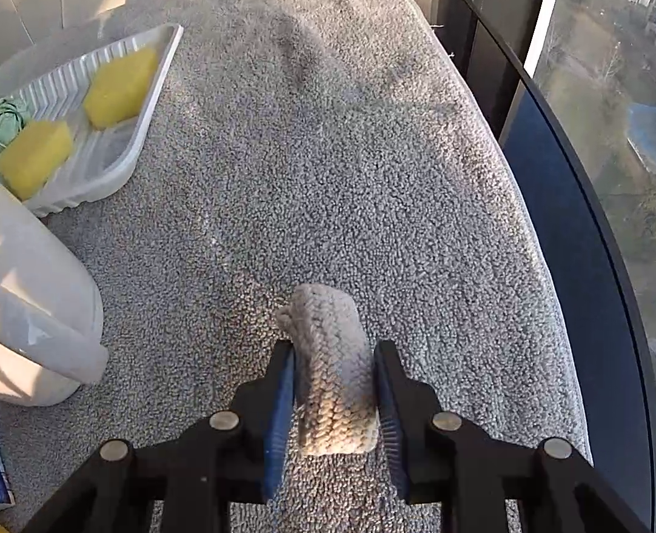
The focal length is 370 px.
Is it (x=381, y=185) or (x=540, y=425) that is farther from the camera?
(x=381, y=185)

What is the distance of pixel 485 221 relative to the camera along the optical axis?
17.4 centimetres

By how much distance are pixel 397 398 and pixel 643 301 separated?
669 mm

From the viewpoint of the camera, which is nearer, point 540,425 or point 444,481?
point 444,481

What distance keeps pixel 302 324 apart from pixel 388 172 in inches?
4.43

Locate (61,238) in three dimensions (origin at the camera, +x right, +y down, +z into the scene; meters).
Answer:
(-0.167, -0.016, 0.189)

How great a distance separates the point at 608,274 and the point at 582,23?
0.588 m

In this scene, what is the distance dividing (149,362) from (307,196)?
113 mm

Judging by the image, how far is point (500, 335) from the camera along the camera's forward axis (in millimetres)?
148

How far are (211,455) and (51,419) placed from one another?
0.468ft

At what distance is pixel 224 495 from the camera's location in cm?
6.3

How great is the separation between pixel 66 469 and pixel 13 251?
10.8 cm

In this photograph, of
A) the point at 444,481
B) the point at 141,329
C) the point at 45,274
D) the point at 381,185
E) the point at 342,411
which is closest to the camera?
the point at 444,481

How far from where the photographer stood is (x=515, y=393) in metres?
0.135

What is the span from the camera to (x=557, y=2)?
40.3 cm

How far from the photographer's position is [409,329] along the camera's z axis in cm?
15.2

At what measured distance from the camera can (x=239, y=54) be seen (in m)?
0.264

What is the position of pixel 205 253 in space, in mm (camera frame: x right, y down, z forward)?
(-61, -6, 177)

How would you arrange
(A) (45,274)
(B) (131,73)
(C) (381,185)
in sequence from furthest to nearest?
(B) (131,73), (C) (381,185), (A) (45,274)

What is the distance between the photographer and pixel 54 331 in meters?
0.093

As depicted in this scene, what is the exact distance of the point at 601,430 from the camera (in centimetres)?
12.5

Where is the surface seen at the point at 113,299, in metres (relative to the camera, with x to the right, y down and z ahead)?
(-0.111, 0.017, 0.169)
